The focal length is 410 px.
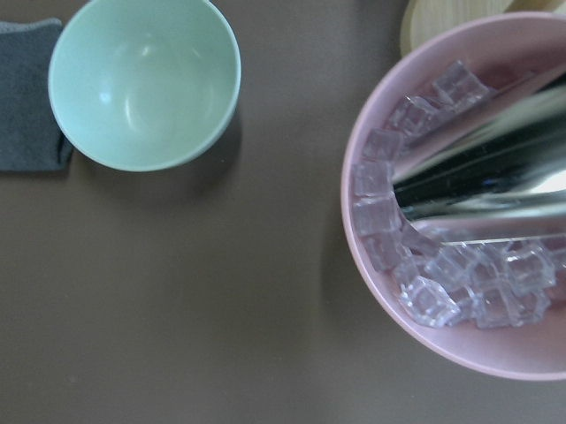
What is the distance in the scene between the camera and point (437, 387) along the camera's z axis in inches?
12.09

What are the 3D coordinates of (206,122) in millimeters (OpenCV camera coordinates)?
(-62, -71, 326)

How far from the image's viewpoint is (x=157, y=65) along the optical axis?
33.4 centimetres

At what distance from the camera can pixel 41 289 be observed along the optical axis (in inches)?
13.15

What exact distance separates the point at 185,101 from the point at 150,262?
0.134 m

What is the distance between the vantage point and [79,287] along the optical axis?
332mm

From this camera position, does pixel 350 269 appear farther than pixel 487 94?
Yes

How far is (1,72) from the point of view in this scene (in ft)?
1.111

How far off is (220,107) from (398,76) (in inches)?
5.74

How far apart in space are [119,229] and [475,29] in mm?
287

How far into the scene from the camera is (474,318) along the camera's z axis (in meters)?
0.260

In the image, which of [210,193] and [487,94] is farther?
[210,193]

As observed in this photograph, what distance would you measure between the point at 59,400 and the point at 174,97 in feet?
0.856

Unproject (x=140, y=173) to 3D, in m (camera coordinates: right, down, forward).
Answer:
(-0.118, -0.030, 0.335)

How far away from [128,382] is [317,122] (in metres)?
0.256

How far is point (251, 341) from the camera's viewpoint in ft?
1.048

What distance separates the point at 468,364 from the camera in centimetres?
22.0

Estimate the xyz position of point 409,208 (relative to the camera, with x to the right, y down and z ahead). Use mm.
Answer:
(78, -1, 255)

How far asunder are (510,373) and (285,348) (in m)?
0.156

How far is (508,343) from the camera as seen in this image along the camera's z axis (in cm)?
25.0
